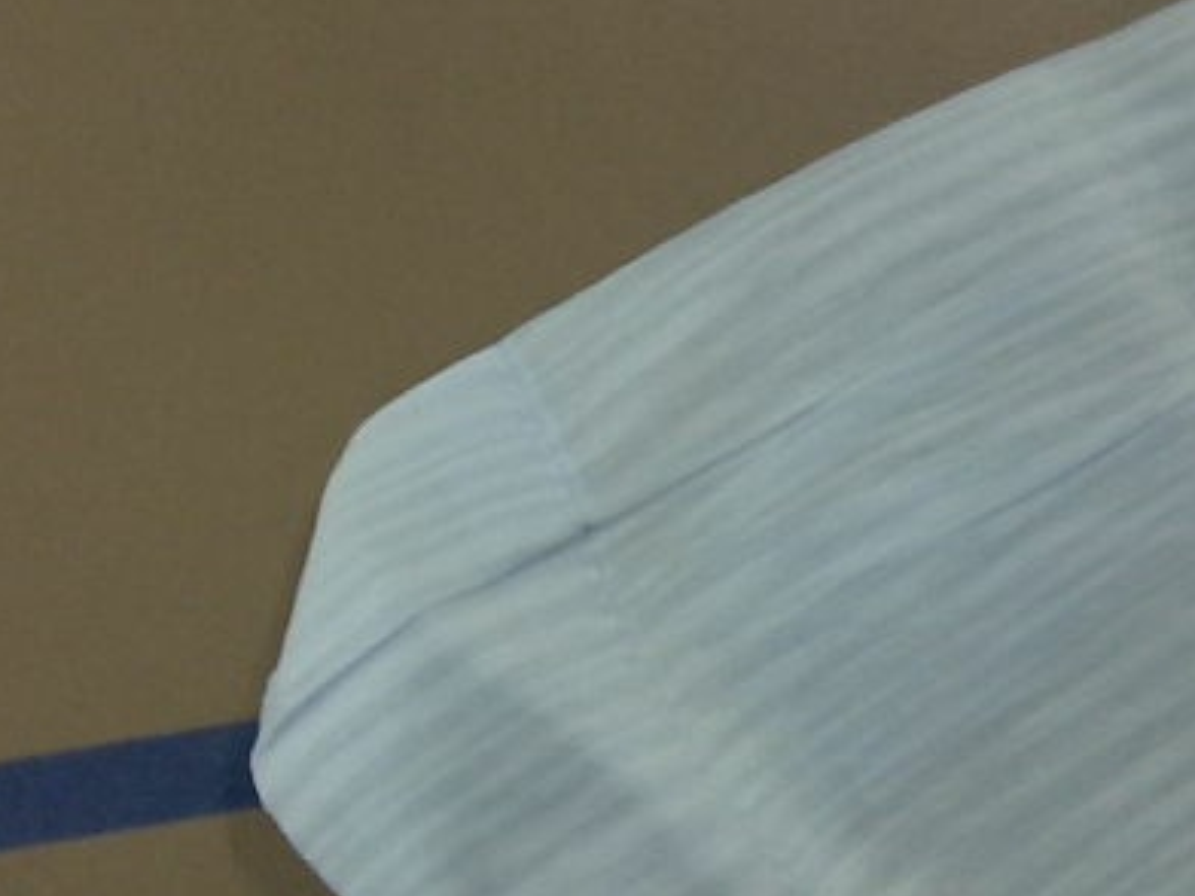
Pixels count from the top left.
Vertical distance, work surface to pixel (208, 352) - 0.0cm
